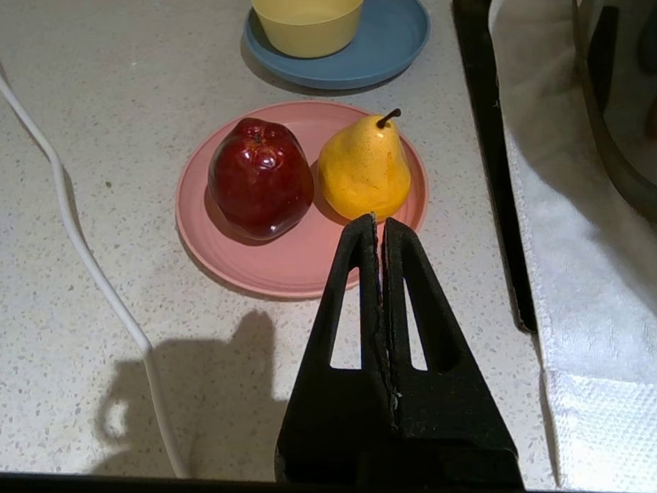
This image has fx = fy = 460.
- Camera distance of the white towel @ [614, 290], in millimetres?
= 320
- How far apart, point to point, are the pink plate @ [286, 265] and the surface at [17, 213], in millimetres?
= 221
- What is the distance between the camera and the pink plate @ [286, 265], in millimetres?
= 326
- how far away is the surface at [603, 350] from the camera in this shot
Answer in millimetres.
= 295
